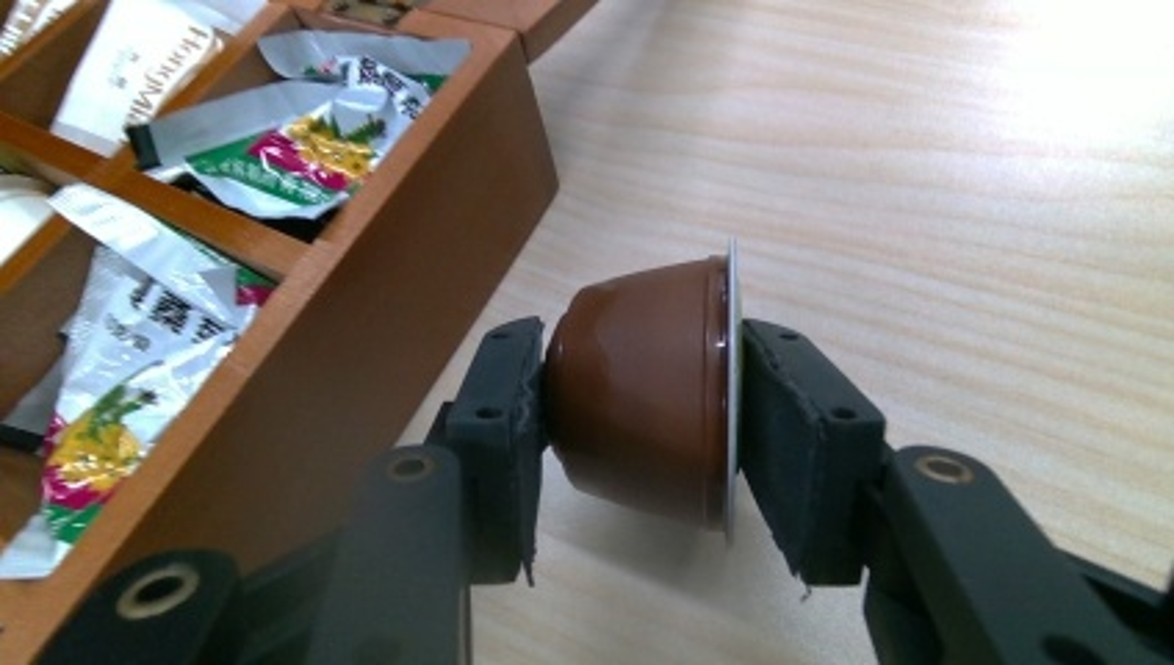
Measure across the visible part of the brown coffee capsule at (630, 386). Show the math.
Physical size ≈ 2.8 cm
Opposite edges: (546, 382), (726, 392)
Apparent size = √((726 − 546)² + (392 − 382)²) = 180 px
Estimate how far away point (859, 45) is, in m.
0.182
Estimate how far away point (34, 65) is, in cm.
15.9
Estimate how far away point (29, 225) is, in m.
0.138
